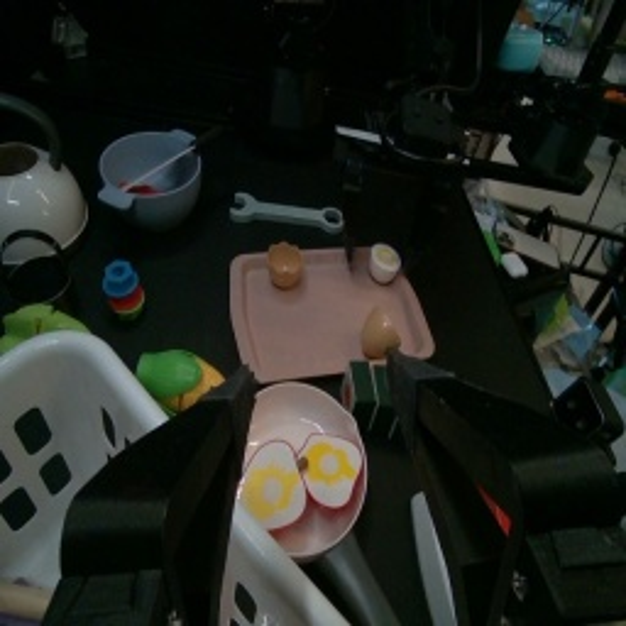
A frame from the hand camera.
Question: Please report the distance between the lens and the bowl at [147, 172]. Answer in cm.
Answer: approximately 52 cm

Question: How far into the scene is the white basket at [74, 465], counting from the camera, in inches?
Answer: approximately 11 in

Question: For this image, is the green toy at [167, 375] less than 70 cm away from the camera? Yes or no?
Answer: yes

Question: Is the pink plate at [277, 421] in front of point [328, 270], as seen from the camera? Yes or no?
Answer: yes

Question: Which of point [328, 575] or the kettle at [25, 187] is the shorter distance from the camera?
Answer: point [328, 575]

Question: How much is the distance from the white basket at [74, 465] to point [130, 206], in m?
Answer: approximately 0.24 m

